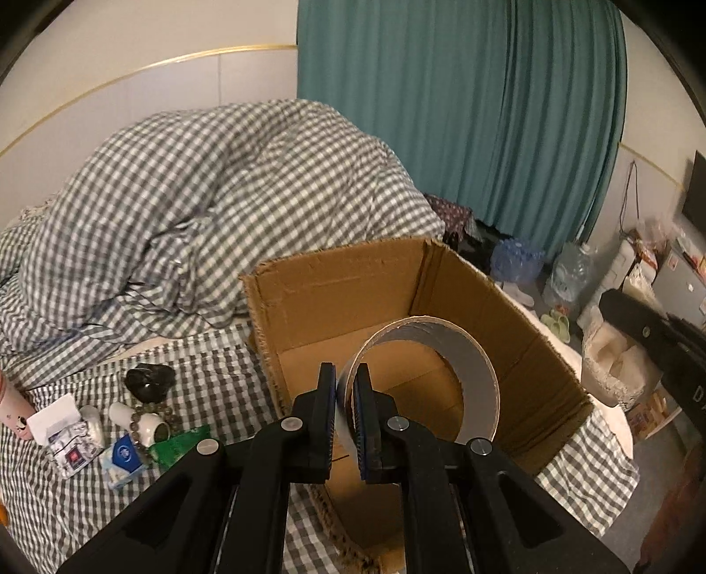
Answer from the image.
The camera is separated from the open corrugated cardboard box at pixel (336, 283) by 0.31m.
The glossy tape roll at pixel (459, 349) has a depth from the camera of 0.15m.
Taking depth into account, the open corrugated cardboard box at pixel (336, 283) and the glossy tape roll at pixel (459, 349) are 0.19m apart.
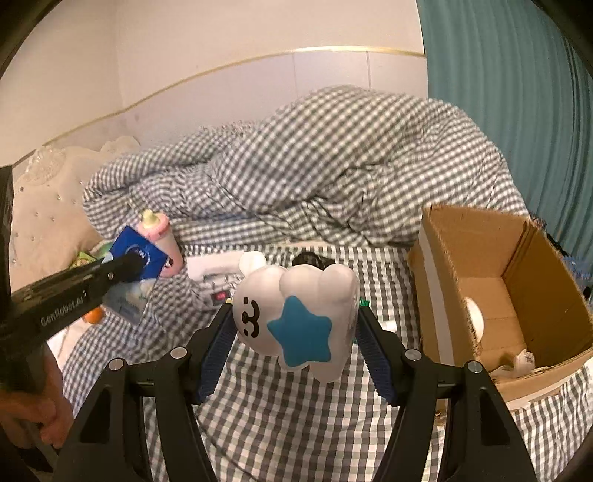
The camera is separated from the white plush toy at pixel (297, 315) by 0.09m.
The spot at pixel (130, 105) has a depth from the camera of 1.12m.
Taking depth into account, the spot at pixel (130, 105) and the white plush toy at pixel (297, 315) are 1.97m apart.
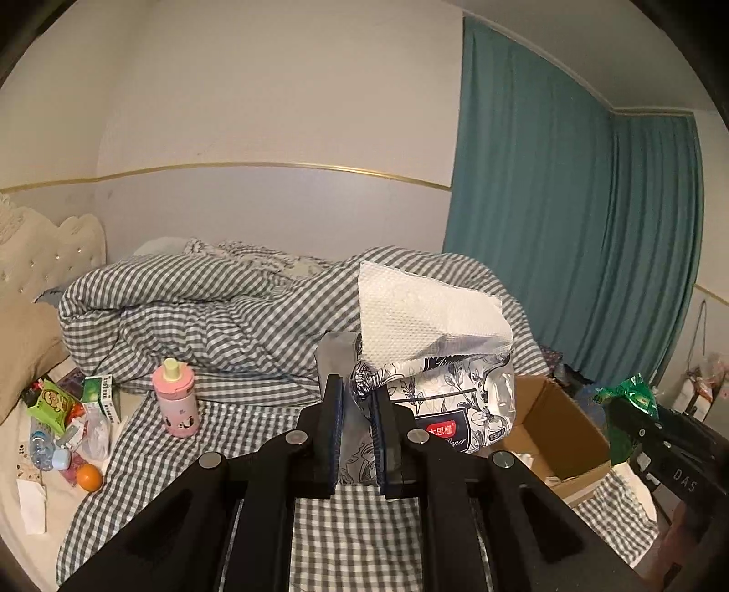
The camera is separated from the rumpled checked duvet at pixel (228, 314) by 0.57m.
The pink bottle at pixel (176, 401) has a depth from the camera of 0.41m.
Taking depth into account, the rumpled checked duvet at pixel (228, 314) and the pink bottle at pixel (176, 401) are 0.23m apart.
